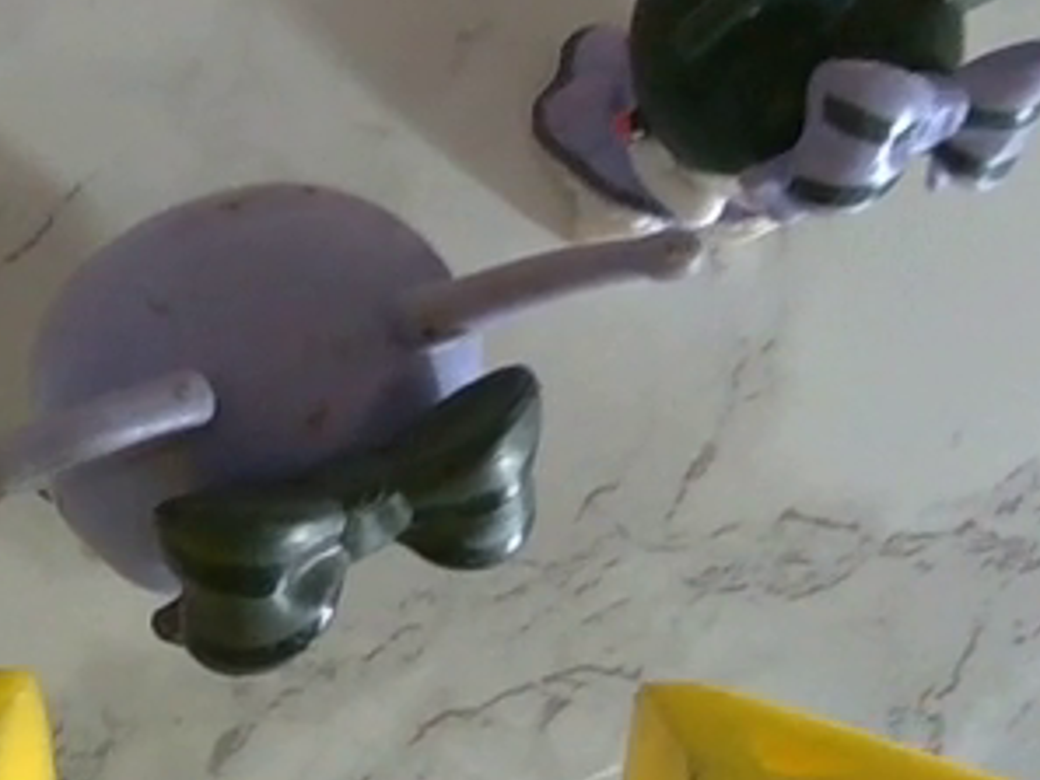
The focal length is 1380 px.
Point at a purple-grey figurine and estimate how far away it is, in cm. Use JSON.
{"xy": [271, 407], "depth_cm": 9.8}
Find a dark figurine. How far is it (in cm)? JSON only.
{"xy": [793, 64], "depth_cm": 13.1}
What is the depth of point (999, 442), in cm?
19.3
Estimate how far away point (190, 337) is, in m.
0.101
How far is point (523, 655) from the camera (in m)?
0.160
